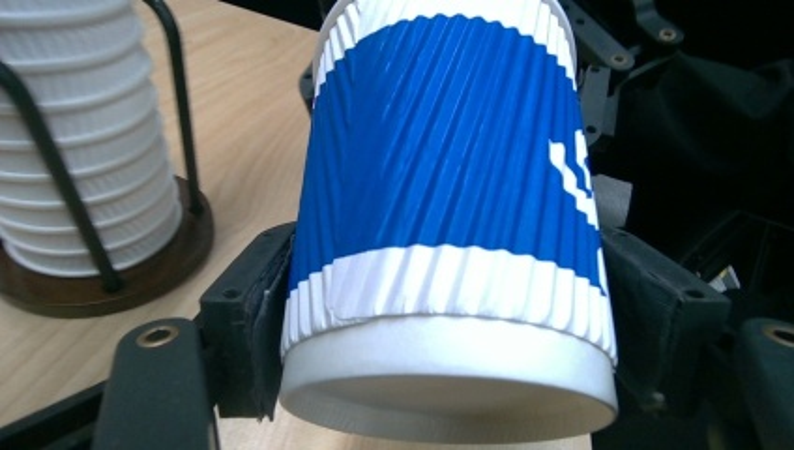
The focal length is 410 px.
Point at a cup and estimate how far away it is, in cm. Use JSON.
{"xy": [450, 188], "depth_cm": 6.1}
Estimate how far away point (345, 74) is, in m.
0.077
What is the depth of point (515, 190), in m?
0.062
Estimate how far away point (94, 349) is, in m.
0.183
